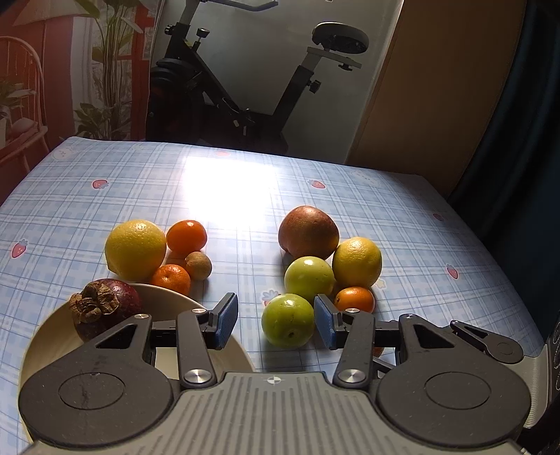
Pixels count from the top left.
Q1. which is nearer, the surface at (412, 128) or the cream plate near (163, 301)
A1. Should be the cream plate near (163, 301).

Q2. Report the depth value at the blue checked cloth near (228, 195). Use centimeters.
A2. Its depth is about 35.9 cm.

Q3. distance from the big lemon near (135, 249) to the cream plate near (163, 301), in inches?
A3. Roughly 2.0 in in a straight line.

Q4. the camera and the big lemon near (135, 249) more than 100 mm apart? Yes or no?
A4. yes

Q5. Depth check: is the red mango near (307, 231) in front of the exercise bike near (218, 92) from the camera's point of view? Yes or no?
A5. yes

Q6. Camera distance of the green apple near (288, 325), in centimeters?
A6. About 19.6 cm from the camera.

